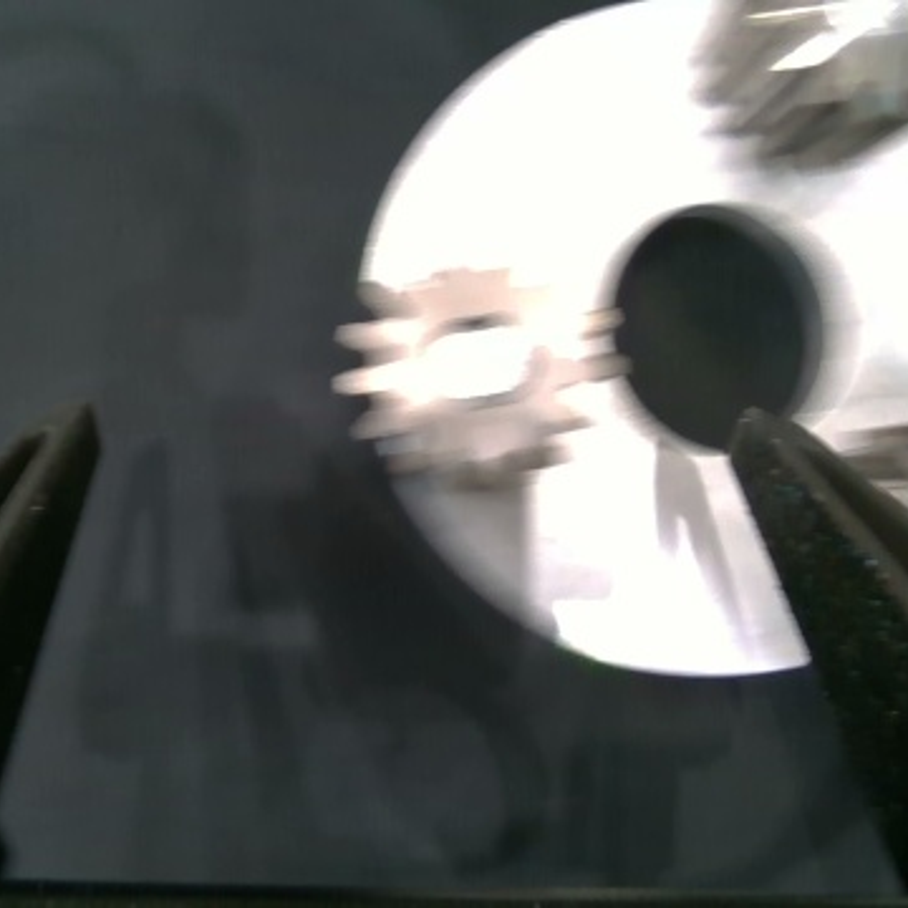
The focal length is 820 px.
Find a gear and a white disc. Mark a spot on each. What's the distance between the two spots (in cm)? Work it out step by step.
Gear: at (480, 349), depth: about 14.9 cm
White disc: at (568, 150), depth: about 16.6 cm
Difference across the image: about 4.7 cm
Depth difference = 16.6 - 14.9 = 1.7 cm
Straight-line distance = sqrt(difference across the image^2 + depth difference^2) = sqrt(4.7^2 + 1.7^2) = 5.0 cm
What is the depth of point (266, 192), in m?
0.170
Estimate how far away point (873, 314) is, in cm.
16.7
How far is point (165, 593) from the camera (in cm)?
16.6
